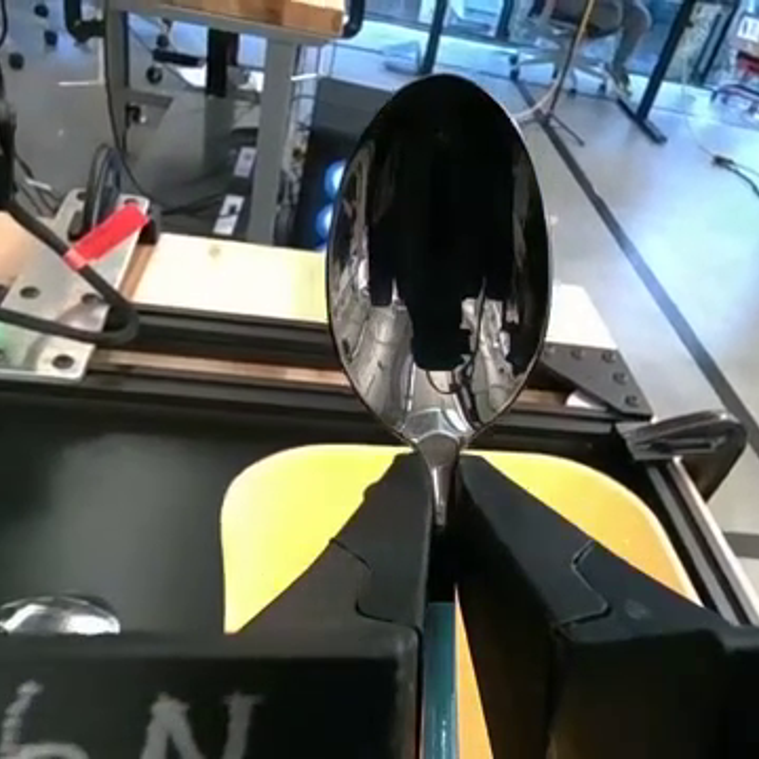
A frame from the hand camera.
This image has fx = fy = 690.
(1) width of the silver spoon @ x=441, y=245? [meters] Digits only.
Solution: 0.035
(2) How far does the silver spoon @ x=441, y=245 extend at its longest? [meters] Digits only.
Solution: 0.066
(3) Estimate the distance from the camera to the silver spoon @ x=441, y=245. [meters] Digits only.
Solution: 0.107
